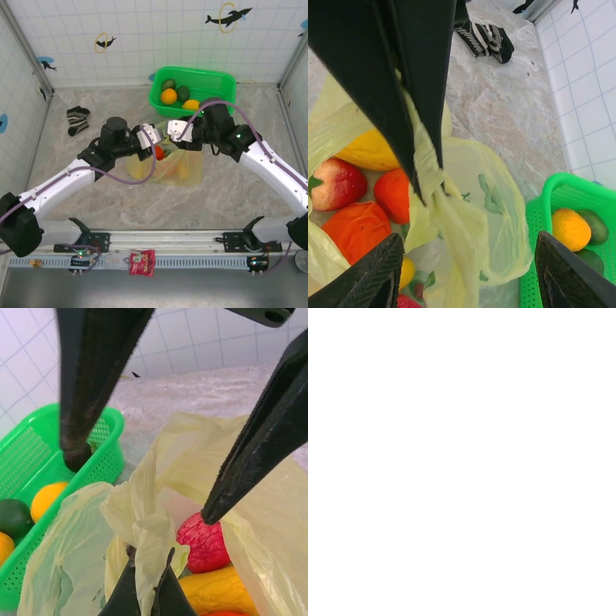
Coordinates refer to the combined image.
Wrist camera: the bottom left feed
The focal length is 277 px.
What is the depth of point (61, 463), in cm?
58.4
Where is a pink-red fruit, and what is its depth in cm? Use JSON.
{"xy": [204, 543], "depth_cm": 30.5}
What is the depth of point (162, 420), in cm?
56.2
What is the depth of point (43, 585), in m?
0.15
